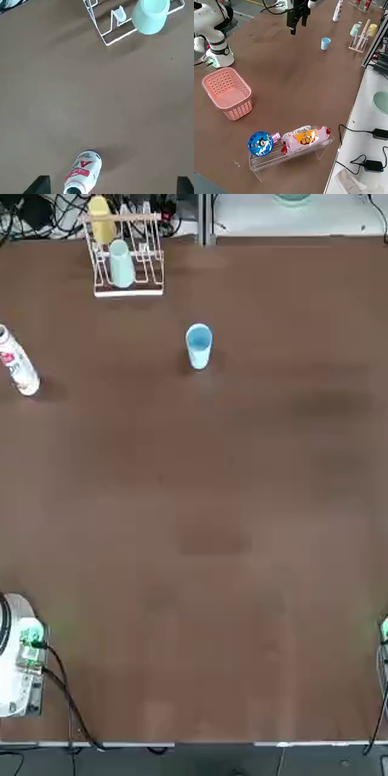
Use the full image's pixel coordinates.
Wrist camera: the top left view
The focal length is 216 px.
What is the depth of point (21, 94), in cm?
55.7
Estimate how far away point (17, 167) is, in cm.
56.7
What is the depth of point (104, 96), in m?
0.565
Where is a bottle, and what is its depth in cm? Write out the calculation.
Location: (81, 175)
Edges: (69, 170), (95, 185)
Apparent size = sqrt((95 - 69)**2 + (185 - 170)**2) = 30 px
Real size ~ 6.1 cm
Distance from the camera = focal length * real size / apparent size = 216 * 6.1 / 30 = 43.9 cm
